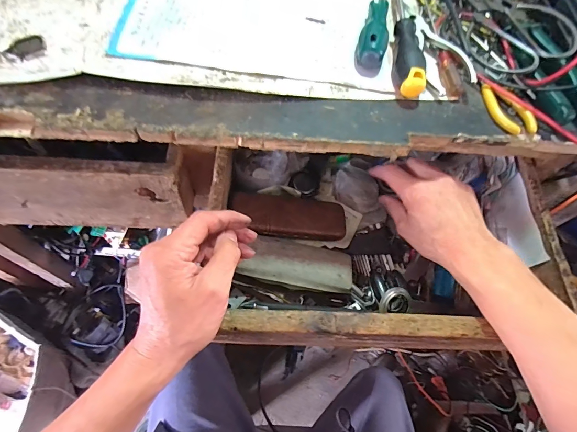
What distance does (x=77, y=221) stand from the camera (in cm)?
43.3

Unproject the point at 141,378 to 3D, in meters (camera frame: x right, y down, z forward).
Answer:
(-0.111, 0.123, 0.252)

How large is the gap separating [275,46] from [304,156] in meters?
0.150

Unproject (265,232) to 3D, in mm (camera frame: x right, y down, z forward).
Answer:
(-28, 21, 413)

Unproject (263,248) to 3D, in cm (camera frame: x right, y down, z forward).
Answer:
(-2.9, 3.8, 38.7)

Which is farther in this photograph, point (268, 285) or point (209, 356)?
point (209, 356)

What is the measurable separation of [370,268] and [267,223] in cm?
15.3

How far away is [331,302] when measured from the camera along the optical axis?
1.380ft

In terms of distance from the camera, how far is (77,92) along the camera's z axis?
0.960ft

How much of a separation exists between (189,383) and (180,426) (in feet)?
0.168

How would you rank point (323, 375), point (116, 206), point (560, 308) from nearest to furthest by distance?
point (560, 308), point (116, 206), point (323, 375)

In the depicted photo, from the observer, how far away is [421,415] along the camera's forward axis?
855mm

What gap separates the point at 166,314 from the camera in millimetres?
252

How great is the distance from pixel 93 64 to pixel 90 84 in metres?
0.021

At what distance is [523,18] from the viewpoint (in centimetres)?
38.1

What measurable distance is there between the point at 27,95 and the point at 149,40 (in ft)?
0.382

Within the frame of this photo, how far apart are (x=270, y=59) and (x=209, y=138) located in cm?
10.9

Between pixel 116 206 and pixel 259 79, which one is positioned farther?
pixel 116 206

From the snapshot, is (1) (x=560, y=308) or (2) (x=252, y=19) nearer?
(1) (x=560, y=308)

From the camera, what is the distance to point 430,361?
88.8 centimetres

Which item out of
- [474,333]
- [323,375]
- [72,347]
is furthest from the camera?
[323,375]

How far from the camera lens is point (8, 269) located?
778 mm

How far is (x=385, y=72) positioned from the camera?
351 mm
